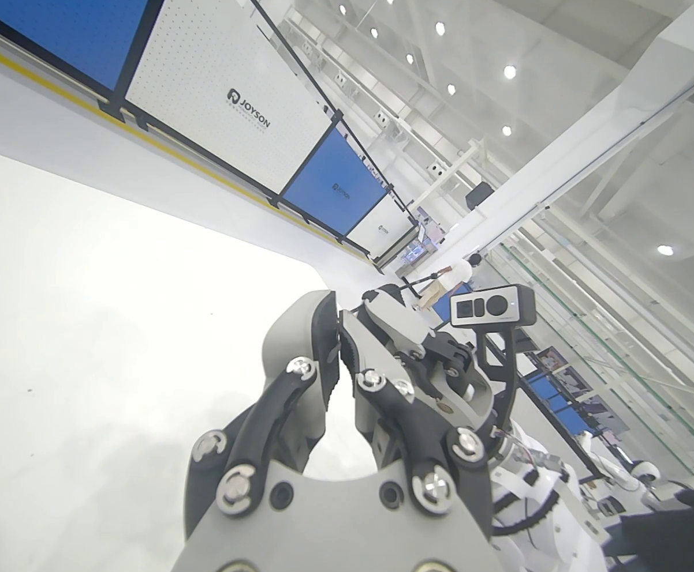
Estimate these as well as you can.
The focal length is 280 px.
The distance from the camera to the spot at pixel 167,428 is 0.23 m.
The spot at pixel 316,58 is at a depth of 5.39 m.
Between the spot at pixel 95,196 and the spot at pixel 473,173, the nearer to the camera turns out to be the spot at pixel 95,196.
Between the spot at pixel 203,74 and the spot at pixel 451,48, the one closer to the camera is the spot at pixel 203,74.
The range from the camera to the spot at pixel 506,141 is 4.61 m.
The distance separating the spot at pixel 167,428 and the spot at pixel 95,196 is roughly 0.34 m.
